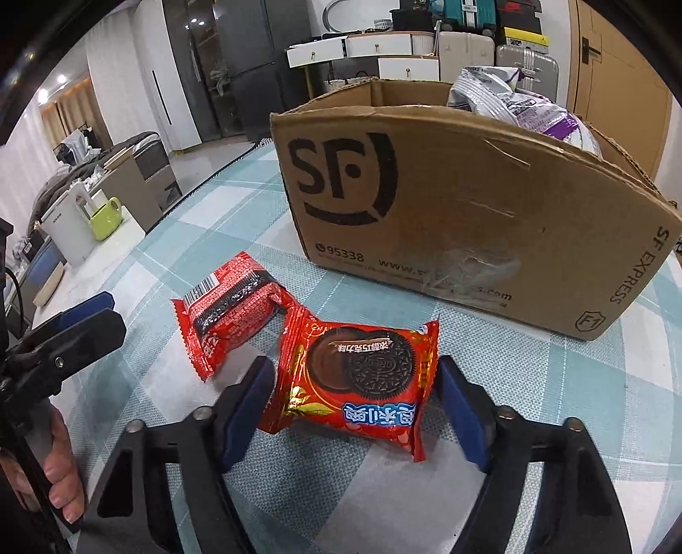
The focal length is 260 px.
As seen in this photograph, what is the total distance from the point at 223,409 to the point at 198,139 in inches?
138.55

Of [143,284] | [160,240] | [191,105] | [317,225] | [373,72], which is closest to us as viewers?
[317,225]

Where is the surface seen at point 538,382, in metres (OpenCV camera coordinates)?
(0.103, 0.050, 0.111)

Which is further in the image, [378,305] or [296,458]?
[378,305]

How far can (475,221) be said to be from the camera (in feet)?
0.340

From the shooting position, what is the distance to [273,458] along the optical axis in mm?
108

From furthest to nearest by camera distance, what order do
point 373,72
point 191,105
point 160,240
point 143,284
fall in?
point 191,105 > point 373,72 > point 160,240 > point 143,284

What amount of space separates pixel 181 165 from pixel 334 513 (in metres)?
3.449

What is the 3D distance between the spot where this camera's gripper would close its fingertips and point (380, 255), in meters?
0.062

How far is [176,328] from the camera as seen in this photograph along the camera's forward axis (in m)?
0.153

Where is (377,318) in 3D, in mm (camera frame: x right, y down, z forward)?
(14, 15, 149)

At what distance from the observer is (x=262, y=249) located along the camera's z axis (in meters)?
0.195

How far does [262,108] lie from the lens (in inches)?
71.33

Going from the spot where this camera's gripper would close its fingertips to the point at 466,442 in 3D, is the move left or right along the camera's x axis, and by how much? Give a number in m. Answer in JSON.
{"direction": "right", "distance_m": 0.037}

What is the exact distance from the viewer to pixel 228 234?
213 millimetres

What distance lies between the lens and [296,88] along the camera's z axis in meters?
1.685

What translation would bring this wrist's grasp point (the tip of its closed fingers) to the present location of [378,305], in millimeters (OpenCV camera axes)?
(14, -29, 25)

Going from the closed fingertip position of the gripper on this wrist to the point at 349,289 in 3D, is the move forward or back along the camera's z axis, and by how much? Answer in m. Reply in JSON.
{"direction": "forward", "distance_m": 0.035}

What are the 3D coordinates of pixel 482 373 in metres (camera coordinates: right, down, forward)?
(0.069, 0.042, 0.121)

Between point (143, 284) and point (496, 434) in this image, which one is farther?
point (143, 284)

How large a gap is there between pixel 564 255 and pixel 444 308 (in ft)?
0.252

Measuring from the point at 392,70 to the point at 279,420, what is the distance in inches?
79.21

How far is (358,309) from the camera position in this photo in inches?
6.09

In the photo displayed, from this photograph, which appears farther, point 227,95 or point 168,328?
point 227,95

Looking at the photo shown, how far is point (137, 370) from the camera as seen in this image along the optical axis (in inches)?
5.22

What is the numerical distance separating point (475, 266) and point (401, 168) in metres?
0.061

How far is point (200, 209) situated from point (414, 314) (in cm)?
26.2
